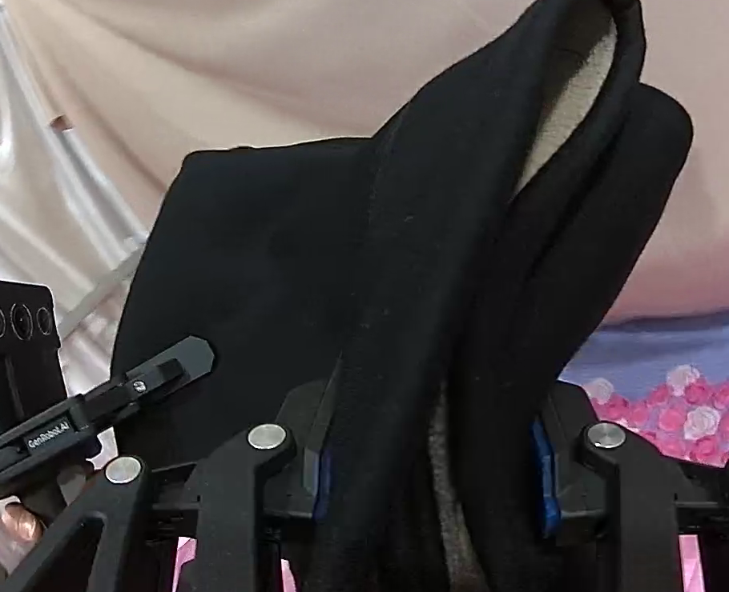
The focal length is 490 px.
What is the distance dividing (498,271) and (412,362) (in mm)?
24

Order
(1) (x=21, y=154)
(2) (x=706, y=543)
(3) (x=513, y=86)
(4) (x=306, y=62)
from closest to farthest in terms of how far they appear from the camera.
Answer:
(2) (x=706, y=543) → (3) (x=513, y=86) → (4) (x=306, y=62) → (1) (x=21, y=154)

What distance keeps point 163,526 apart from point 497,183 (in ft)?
0.28

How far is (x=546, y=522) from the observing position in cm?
6.9

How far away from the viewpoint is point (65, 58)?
0.68 m

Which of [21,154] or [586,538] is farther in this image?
[21,154]

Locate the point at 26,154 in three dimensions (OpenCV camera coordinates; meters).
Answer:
(-0.698, -0.245, 0.800)

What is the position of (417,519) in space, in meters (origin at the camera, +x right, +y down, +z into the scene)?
(0.008, 0.040, 0.081)

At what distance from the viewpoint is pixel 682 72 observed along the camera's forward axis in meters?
0.23

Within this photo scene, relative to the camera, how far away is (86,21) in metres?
0.50

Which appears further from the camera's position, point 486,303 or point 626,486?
point 486,303

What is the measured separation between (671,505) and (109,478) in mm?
90

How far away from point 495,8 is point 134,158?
795mm

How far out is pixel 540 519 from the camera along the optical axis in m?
0.07

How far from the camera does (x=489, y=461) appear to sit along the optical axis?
0.269ft

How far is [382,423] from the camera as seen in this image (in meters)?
0.08

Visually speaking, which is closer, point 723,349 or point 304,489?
point 304,489

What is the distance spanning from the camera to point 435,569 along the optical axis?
3.08 inches

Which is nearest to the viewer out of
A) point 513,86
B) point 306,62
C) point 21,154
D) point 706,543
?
point 706,543

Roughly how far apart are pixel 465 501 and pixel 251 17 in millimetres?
394

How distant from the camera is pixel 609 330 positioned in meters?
0.55

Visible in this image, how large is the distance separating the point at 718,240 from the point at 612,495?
345mm

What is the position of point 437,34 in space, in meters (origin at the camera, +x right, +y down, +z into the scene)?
(0.045, -0.173, 0.292)
